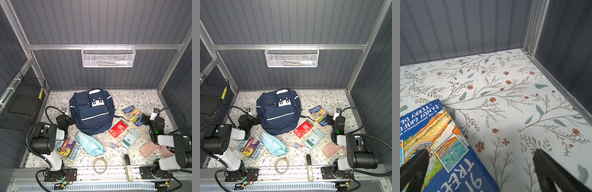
how far left-right is the blue book at column 413, row 133 relative to the hand
Give it in centimeters. Digits only. Count right as positive. -11.7
Approach-axis distance from fingertips to the blue book at column 413, row 133, please. Give it in centimeters. Digits only. 7.7
